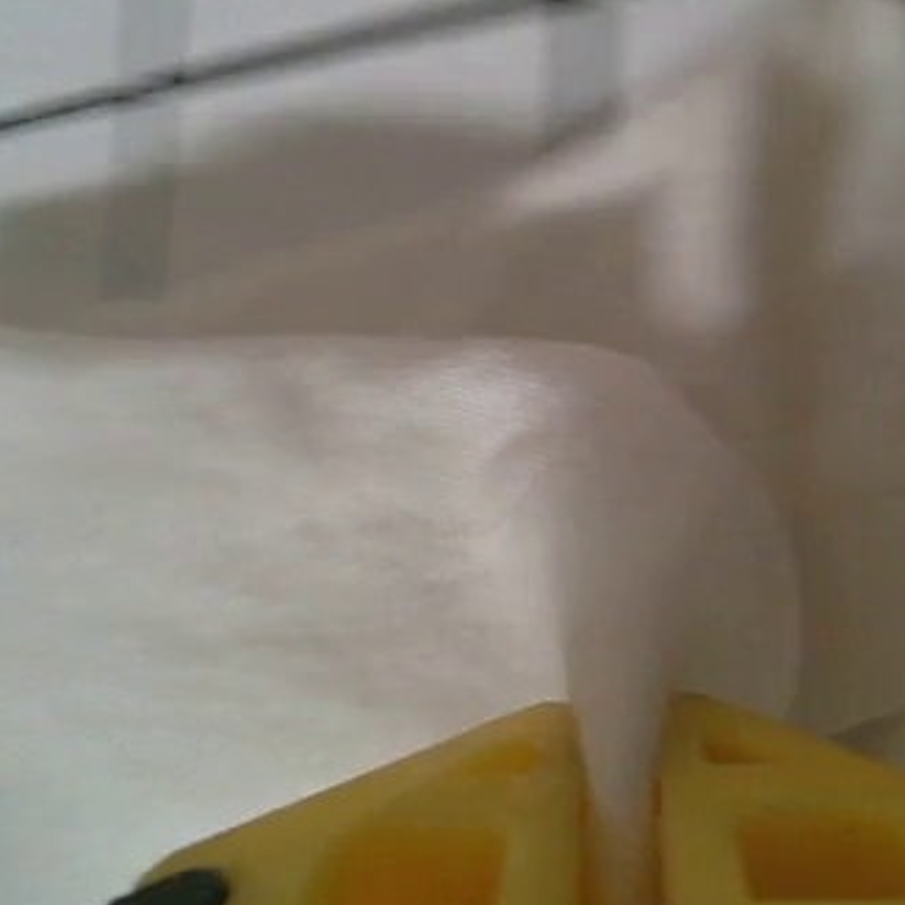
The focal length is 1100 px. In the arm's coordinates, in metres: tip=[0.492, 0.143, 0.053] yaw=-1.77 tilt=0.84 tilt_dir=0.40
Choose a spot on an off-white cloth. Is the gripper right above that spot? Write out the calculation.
Off-white cloth: at (267, 510)
Spot straight below the gripper: (766, 714)
Error right in the picture: about -0.078 m
Error up in the picture: about 0.025 m
Picture right, in the arm's axes = (cos(yaw), sin(yaw)) = (cos(-1.77), sin(-1.77)) = (-0.198, -0.980)
Picture up, in the arm's axes = (-sin(yaw), cos(yaw)) = (0.980, -0.198)
Move = error right * picture right + error up * picture up = -0.078 * (-0.198, -0.980) + 0.025 * (0.980, -0.198) = (0.040, 0.071) m
Target = tip + move = (0.492, 0.143) + (0.040, 0.071) = (0.532, 0.214) m
Distance to move = sqrt(0.040^2 + 0.071^2) = 0.081 m
Lined up (within 0.02 m)? 0.081 >= 0.02, so no
